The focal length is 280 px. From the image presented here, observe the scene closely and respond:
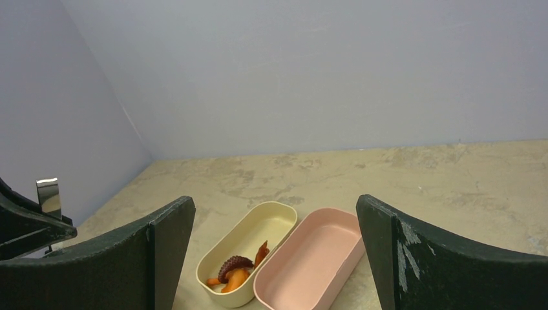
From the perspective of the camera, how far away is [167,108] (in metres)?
0.828

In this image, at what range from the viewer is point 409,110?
0.585 m

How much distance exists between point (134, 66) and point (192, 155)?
0.302 m

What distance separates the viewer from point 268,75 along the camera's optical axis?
2.152ft

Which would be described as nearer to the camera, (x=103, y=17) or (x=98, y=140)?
(x=103, y=17)

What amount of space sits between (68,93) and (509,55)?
1.008 meters

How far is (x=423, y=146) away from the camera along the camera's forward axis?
606mm

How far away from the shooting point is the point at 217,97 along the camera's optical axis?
0.740 m

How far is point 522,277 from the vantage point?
51 mm

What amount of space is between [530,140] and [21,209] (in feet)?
2.686

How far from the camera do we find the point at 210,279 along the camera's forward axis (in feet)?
1.453

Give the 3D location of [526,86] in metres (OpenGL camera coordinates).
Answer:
(0.438, 0.129, -0.490)

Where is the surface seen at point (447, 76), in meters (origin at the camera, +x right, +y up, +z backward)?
(0.319, 0.156, -0.527)

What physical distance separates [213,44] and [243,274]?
0.515 m

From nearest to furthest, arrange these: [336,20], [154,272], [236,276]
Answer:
[154,272]
[236,276]
[336,20]

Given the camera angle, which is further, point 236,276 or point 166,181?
point 166,181

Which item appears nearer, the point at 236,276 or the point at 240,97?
the point at 236,276

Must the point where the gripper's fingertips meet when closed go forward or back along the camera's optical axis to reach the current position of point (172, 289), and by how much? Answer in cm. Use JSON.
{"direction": "back", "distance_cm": 3.3}

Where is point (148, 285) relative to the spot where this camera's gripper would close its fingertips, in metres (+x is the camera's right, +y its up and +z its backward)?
(-0.042, -0.017, 0.054)

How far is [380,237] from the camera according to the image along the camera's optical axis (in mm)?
118

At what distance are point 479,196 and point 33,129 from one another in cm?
96.9

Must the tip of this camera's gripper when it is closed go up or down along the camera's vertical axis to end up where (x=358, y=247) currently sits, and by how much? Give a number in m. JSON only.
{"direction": "down", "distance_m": 0.100}

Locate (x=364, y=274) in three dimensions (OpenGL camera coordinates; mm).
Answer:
(121, -165, -399)

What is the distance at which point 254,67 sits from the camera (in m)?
0.658

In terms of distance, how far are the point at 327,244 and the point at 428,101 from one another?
355 millimetres

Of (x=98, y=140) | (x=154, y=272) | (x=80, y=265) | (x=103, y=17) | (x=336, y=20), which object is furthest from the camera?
(x=98, y=140)

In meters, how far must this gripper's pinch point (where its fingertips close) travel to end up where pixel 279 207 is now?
0.379
